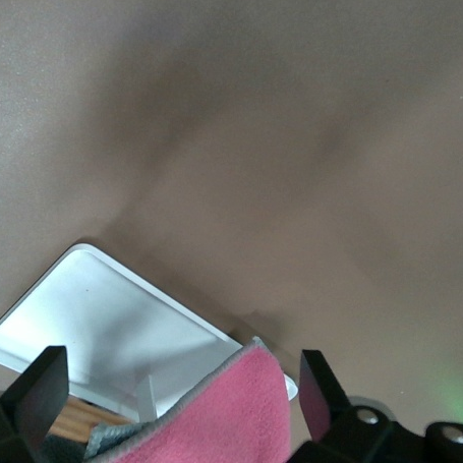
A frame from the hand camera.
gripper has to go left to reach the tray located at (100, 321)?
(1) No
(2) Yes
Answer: 2
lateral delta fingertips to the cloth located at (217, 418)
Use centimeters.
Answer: 1.4 cm to the right
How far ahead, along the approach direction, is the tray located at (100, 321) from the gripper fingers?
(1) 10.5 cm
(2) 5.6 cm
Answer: 1
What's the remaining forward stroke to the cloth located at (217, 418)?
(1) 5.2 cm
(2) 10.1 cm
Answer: 1
